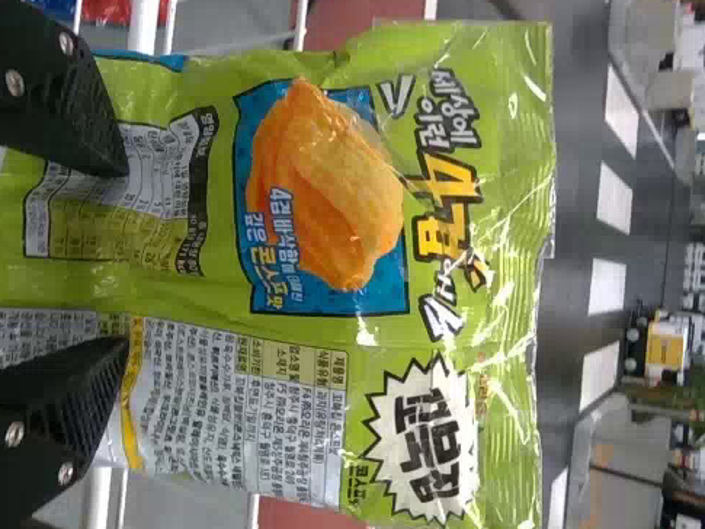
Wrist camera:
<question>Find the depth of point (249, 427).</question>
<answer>16.8 centimeters.</answer>
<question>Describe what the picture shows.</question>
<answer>A black two-fingered gripper is holding a shiny green snack bag with Korean writing and a picture of a golden chip, with a blurry indoor space behind it.</answer>
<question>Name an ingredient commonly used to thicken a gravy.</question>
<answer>Flour or cornstarch</answer>
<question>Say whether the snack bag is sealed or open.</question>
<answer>It looks sealed.</answer>
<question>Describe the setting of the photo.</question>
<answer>It is a cluttered indoor space with a grey floor marked by white rectangles.</answer>
